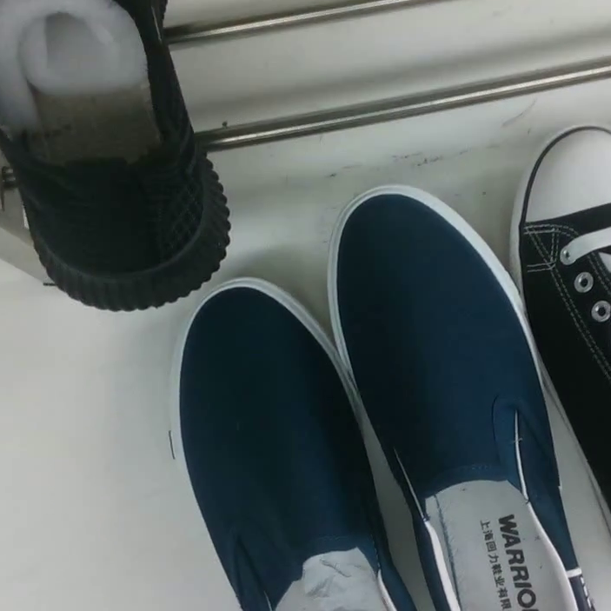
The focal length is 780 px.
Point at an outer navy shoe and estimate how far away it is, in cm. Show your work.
Pixel: (431, 335)
Opposite edges: (375, 432), (540, 381)
Span in the image = sqrt((540 - 375)**2 + (432 - 381)**2) = 173 px
Physical span ~ 8.5 cm
Depth = focal length * physical span / span in the image = 780 * 8.5 / 173 = 38.3 cm
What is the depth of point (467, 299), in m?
0.381
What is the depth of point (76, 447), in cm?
43.0
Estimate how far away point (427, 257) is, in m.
0.386
